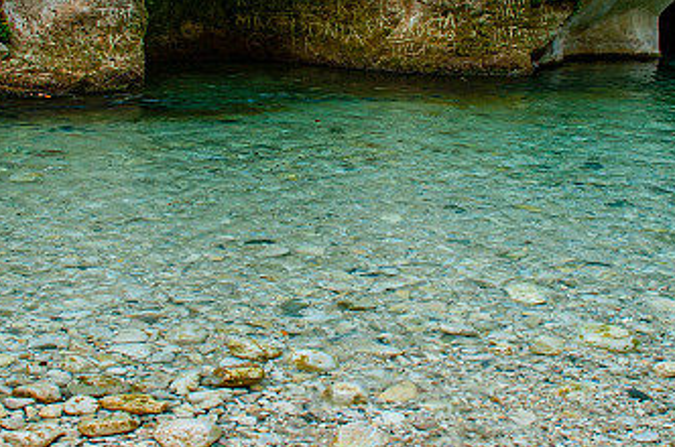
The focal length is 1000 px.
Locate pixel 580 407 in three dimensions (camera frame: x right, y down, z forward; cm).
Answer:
(82, 62, 343)

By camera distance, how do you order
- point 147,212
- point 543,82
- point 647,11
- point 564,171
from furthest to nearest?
point 647,11 → point 543,82 → point 564,171 → point 147,212

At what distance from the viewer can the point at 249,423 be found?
10.8ft

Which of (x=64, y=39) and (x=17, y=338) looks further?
(x=64, y=39)

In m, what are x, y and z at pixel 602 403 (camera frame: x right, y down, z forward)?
(0.91, 0.61, 3.46)

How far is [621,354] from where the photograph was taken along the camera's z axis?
3846 millimetres

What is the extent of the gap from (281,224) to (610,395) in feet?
7.88

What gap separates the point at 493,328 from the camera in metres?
4.08

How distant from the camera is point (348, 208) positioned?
5841 mm

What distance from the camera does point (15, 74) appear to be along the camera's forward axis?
8.93 meters

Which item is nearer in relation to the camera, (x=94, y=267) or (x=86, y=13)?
(x=94, y=267)

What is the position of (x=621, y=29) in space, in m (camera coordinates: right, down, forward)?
(3.85, -2.63, 13.38)

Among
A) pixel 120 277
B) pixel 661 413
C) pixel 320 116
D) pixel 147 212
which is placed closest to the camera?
pixel 661 413

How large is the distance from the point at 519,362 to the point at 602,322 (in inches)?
22.9

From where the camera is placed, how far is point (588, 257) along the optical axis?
5.00m

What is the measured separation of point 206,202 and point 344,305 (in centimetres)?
184

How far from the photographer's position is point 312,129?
8090 mm

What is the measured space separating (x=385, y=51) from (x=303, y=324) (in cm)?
730

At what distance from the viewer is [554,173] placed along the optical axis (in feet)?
22.4

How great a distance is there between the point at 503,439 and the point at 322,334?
998 mm

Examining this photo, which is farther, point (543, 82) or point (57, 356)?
point (543, 82)

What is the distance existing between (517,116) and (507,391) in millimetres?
5726

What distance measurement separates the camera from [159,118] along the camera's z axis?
836 centimetres
